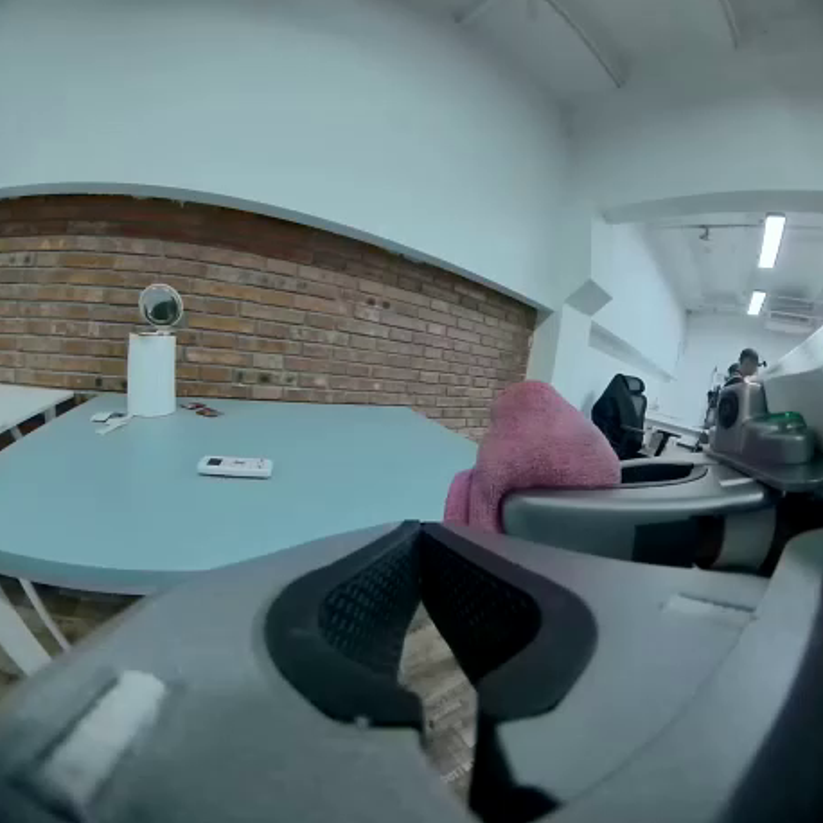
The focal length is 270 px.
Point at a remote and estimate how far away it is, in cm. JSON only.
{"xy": [234, 466], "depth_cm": 41.3}
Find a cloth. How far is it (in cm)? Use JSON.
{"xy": [541, 455], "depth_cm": 11.0}
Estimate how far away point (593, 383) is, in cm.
220.6
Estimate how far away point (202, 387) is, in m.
0.806
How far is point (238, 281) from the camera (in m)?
0.812
